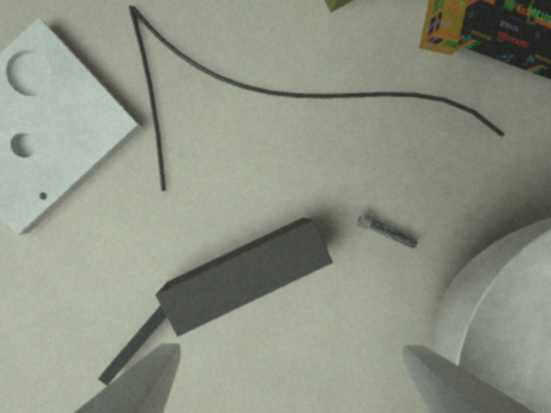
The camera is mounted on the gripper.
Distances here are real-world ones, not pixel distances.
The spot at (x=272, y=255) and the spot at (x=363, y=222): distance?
0.096 meters.
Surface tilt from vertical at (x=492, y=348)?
90 deg.
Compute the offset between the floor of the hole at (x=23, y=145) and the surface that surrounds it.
0.010 meters.
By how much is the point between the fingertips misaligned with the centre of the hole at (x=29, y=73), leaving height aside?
0.246 meters.
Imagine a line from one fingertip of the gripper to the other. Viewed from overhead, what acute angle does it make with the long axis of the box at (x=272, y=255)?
25 deg.
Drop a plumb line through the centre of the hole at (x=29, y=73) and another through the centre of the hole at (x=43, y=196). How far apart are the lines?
0.100 meters.
